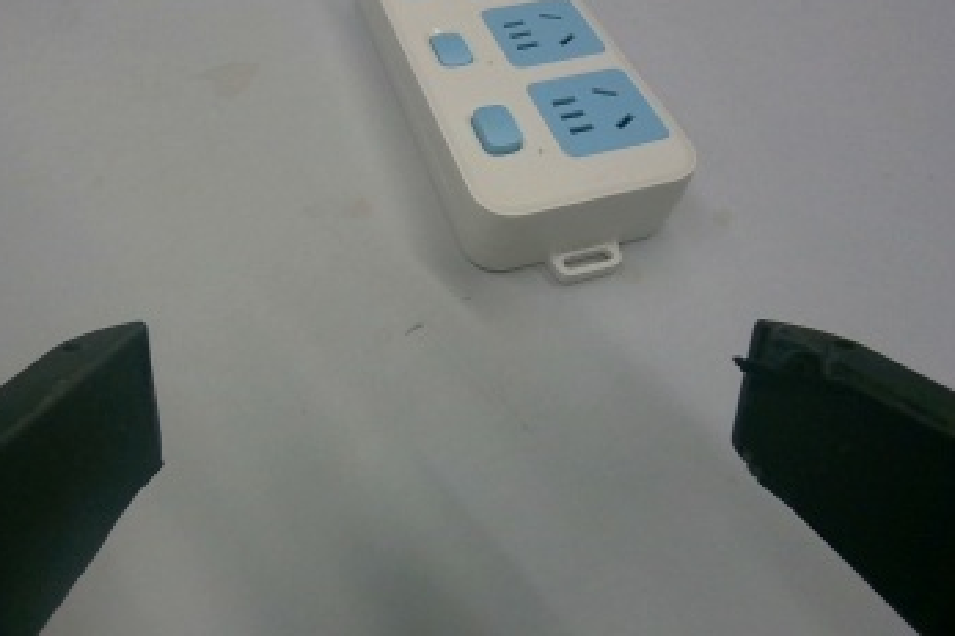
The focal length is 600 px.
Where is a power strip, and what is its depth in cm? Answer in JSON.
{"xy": [554, 144], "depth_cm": 17.6}
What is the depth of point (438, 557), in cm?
14.4
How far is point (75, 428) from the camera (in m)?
0.07
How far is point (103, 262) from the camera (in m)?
0.19
